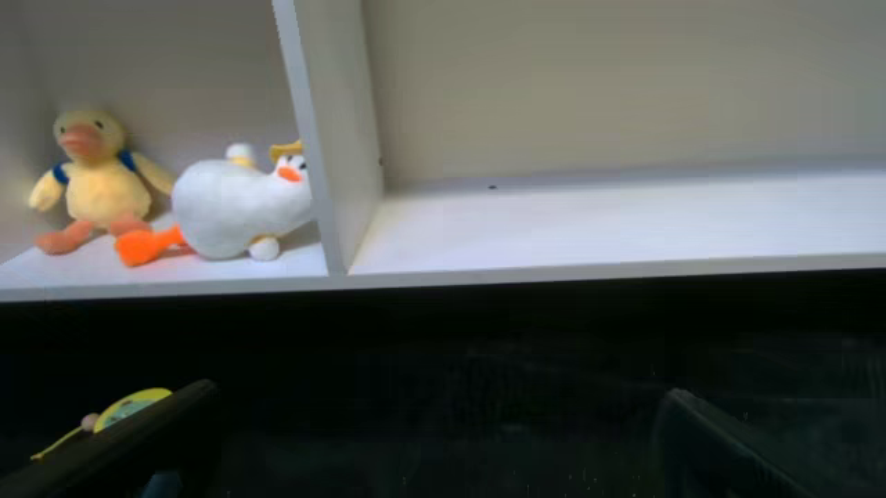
The TCP must translate sideways to align with the ducks @ <237, 208>, by 151 mm to the left.
Distance from the claw tips to the white divider @ <326, 139> is estimated at 236 mm.
The fingertips would draw level with the ducks @ <237, 208> after a forward move of 227 mm.
